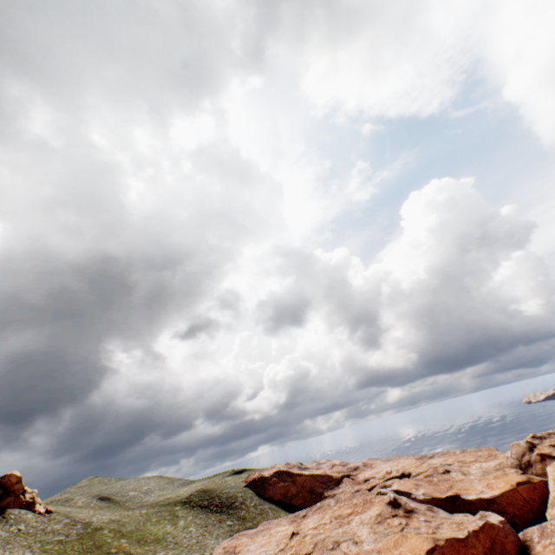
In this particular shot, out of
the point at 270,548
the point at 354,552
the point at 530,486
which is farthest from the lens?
the point at 530,486

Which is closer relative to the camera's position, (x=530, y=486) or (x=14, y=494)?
(x=530, y=486)

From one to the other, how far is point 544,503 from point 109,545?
7682cm

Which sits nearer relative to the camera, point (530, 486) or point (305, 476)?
point (530, 486)

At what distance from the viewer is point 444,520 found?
144 feet

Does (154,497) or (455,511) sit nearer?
(455,511)

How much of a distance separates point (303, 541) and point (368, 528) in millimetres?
12166

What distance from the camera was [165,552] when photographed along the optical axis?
48000 millimetres

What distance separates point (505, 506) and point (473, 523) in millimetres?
16226

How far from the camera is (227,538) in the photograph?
5141 cm

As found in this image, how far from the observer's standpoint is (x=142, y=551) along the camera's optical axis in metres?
48.4

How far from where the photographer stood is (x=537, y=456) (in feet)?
198

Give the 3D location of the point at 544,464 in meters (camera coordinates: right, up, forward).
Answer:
(56.55, -39.63, 58.84)

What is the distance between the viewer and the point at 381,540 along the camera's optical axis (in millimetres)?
38625

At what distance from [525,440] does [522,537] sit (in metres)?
34.2

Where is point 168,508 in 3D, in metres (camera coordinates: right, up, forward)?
(-25.49, -54.13, 65.00)

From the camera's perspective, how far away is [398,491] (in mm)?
56000

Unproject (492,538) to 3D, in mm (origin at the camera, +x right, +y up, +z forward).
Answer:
(28811, -35096, 37250)

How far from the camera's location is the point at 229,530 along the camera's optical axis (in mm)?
55531

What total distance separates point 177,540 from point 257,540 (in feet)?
51.4

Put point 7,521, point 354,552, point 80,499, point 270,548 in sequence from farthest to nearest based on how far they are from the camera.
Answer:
point 80,499 → point 7,521 → point 270,548 → point 354,552

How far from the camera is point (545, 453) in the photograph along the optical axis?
5931 centimetres

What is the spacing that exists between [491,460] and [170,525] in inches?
3158
